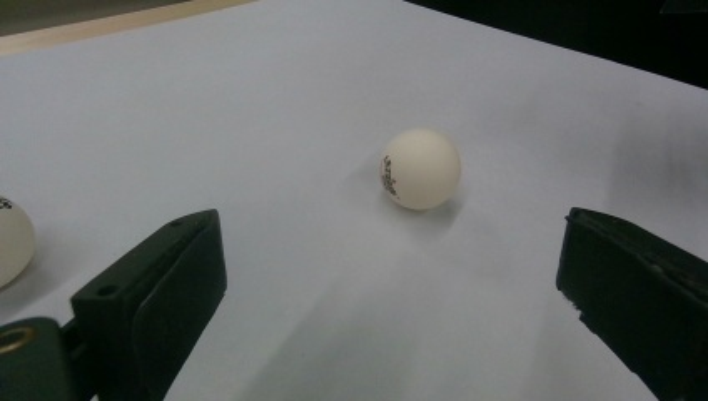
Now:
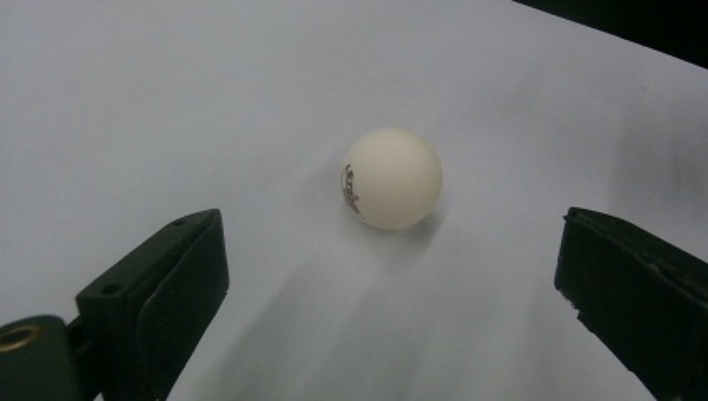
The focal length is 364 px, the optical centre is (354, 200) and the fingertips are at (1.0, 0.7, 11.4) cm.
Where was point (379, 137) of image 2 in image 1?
[412, 135]
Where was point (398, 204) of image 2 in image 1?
[427, 185]
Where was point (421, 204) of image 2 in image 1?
[445, 188]
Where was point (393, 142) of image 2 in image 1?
[423, 139]
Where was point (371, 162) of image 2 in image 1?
[406, 154]
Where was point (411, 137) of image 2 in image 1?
[438, 136]
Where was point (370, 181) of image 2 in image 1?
[405, 168]
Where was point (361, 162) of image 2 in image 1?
[398, 154]
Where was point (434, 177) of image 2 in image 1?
[456, 167]
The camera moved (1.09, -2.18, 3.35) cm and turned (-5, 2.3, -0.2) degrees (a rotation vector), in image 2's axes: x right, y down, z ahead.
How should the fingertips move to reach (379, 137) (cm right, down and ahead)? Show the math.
Match in image 1: (412, 135)
Lens distortion: small
Corrected for the turn = (412, 135) rotated by (5, -2.3, 0.2) degrees = (398, 102)
Disparity in y = 102 - 137 = -35 px
Pixels from centre = 102 - 200 = -98 px
Depth = (focal length * move down - pixels from centre * move ahead) / disparity = (364 * (-2.18) - (-98) * 3.35) / (-35) = (-793.52 - (-328.3)) / (-35) = -465.22 / (-35) = 13.3 cm
Right of the camera = (x - centre x) * depth / focal length = (379 - 354) * 13.3 / 364 = 0.9 cm
Down from the camera = (y - centre y) * depth / focal length = (137 - 200) * 13.3 / 364 = -2.3 cm
From the fingertips = (right, down, depth) - fingertips = (0.9, -2.3, 13.3) - (1.0, 0.7, 11.4) = (-0.1, -3.0, 1.9) cm
If I closed now, would that point be between the fingertips? no
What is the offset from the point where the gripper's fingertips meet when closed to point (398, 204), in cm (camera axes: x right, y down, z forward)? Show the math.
Match in image 1: (427, 185)
Lens distortion: small
Corrected for the turn = (427, 185) rotated by (5, -2.3, 0.2) degrees = (412, 153)
Disparity in y = 153 - 204 = -51 px
Pixels from centre = 153 - 200 = -47 px
Depth = (focal length * move down - pixels from centre * move ahead) / disparity = (364 * (-2.18) - (-47) * 3.35) / (-51) = (-793.52 - (-157.45)) / (-51) = -636.07 / (-51) = 12.5 cm
Right of the camera = (x - centre x) * depth / focal length = (398 - 354) * 12.5 / 364 = 1.5 cm
Down from the camera = (y - centre y) * depth / focal length = (204 - 200) * 12.5 / 364 = 0.1 cm
From the fingertips = (right, down, depth) - fingertips = (1.5, 0.1, 12.5) - (1.0, 0.7, 11.4) = (0.5, -0.6, 1.1) cm
If I closed now, would that point be between the fingertips? maybe
